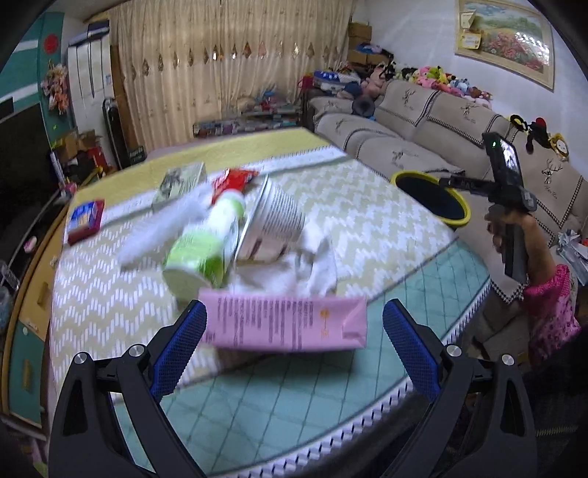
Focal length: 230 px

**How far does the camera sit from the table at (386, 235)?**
31.2 cm

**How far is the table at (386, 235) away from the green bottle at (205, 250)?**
24.7 cm

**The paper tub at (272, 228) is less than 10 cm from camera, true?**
no

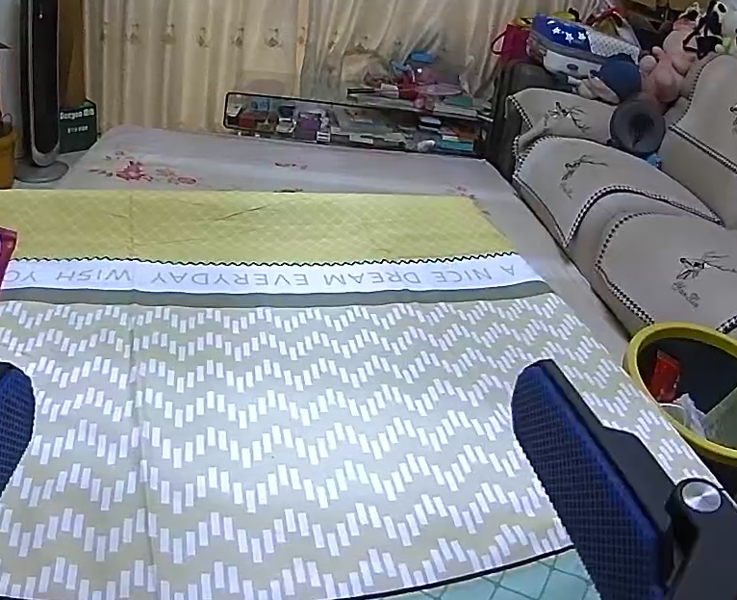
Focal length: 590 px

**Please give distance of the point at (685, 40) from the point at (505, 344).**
247.5 cm

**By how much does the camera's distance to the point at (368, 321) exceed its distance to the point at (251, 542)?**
21.1 cm

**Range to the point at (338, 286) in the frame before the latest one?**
24.4 cm

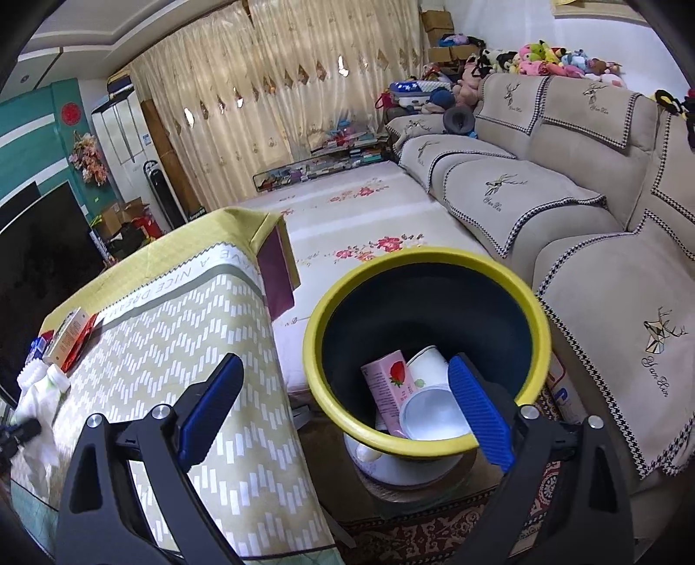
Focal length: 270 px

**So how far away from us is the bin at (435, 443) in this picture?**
15.5 cm

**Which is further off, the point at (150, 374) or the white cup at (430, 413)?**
the white cup at (430, 413)

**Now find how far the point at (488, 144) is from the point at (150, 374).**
191.2 cm

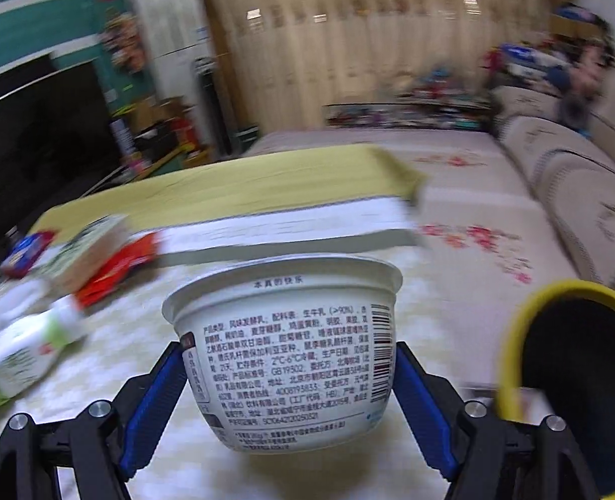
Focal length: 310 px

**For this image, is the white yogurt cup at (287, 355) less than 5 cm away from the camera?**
no

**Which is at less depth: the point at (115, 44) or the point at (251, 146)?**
the point at (115, 44)

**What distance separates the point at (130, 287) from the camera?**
27.1 cm

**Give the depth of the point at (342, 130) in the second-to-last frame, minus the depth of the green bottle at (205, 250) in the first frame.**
223.4 cm

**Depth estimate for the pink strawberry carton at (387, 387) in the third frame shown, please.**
32.8 cm

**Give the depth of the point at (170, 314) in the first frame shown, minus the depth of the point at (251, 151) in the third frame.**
-228.5 cm

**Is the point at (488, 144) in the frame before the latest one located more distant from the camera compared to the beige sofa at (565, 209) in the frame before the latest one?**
yes

